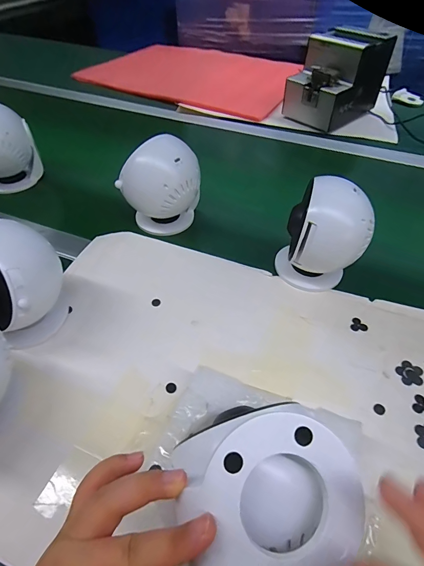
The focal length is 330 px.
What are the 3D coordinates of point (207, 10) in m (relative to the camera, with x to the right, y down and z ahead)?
(-0.015, -0.826, 1.016)

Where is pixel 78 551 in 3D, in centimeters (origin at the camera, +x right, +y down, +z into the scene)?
(-6.4, 12.9, 16.0)

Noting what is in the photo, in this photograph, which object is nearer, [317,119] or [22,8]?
[317,119]

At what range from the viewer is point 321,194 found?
36.8 centimetres

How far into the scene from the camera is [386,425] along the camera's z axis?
30.9 centimetres

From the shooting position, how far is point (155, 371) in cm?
34.0

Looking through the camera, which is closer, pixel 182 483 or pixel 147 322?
pixel 182 483

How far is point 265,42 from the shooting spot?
3.321ft

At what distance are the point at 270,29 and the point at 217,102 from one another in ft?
0.803

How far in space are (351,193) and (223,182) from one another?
2.835 ft

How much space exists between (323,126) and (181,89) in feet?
1.859

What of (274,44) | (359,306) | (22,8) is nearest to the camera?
(359,306)

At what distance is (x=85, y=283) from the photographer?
41.4cm

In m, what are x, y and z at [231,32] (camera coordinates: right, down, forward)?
(0.060, -0.761, 1.019)

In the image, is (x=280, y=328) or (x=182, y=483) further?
(x=280, y=328)

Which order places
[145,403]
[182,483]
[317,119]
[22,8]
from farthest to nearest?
1. [22,8]
2. [317,119]
3. [145,403]
4. [182,483]

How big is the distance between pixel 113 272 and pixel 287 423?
0.306 meters

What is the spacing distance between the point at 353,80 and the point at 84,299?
0.653 metres

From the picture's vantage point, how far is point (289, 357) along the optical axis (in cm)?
35.4

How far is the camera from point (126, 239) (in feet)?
1.473

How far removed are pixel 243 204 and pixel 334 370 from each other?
0.916 m

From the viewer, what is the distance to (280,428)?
179 mm

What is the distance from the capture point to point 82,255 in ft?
1.472
